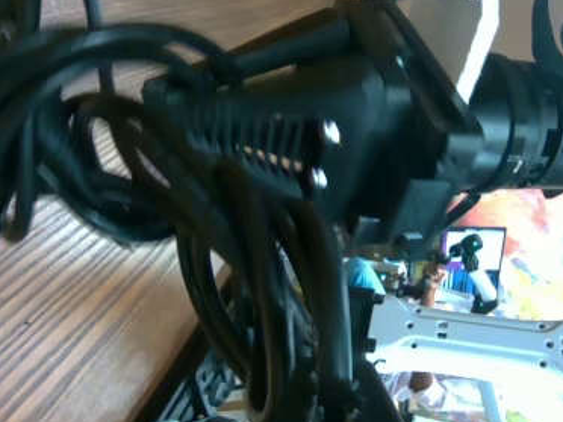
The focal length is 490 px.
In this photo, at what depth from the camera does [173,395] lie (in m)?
0.423

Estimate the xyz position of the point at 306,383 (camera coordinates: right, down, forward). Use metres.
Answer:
(0.004, 0.028, 0.080)

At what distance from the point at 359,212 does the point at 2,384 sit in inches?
9.19

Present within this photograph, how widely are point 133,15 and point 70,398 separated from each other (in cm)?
26.4

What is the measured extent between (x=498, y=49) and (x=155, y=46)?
755 mm

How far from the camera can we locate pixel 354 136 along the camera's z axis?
0.157m

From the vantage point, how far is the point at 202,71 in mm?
166

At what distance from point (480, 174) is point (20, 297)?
25.6 centimetres

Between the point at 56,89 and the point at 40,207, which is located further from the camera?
the point at 40,207

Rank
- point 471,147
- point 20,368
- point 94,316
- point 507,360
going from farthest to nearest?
point 507,360
point 94,316
point 20,368
point 471,147

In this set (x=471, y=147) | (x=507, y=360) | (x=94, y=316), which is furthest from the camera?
(x=507, y=360)

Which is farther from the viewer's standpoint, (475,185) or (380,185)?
(475,185)

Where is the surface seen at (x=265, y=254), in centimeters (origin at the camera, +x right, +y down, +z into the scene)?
(-0.3, 0.9, 10.5)

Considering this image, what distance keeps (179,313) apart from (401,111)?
1.151ft

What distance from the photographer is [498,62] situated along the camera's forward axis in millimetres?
184

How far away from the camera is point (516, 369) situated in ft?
1.290

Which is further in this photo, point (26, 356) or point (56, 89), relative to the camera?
point (26, 356)

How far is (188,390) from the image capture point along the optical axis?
442 mm

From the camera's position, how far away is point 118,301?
37.6cm

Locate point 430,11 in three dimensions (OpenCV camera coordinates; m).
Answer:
(0.049, -0.065, 0.155)

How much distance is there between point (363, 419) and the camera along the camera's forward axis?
0.067m

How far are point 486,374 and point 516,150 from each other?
293 millimetres

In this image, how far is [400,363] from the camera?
431 mm
